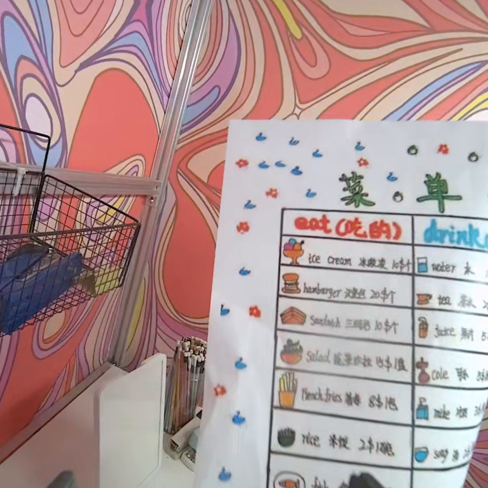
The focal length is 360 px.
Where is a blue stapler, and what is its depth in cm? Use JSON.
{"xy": [36, 274], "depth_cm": 35.1}
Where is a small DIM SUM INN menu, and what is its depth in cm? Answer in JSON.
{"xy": [376, 219], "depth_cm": 19.0}
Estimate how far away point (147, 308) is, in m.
0.958
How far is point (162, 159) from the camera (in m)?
0.850
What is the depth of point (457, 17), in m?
0.654
